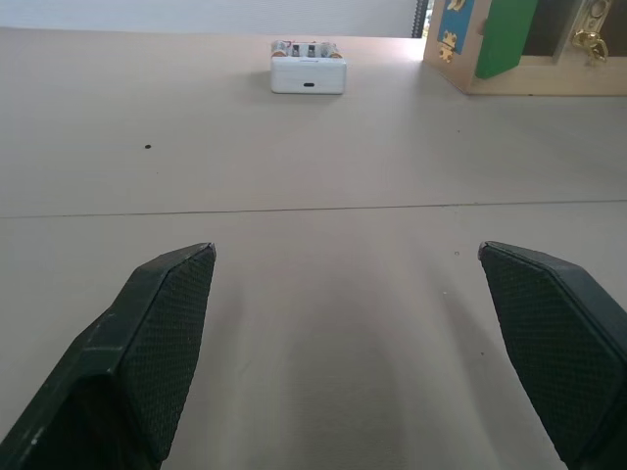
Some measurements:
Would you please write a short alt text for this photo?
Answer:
Two dark gripper fingers face a pale tabletop with a small white case and part of a wooden box.
Of the small white case near (309,67) and pixel (354,378), which lies nearer to the camera?
Answer:
pixel (354,378)
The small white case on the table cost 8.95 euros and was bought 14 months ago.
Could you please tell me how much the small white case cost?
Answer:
8.95 euros
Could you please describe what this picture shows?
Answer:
A gripper's two dark, textured fingers reach over a pale table, with a small white case near the back and a wooden box with a green panel and brass-coloured hardware at the upper right.
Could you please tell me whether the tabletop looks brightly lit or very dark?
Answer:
Fairly brightly lit
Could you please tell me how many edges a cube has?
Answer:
12 edges
Give me the depth of pixel (227,362). [cm] A rough figure will do. Number only.
Answer:
11
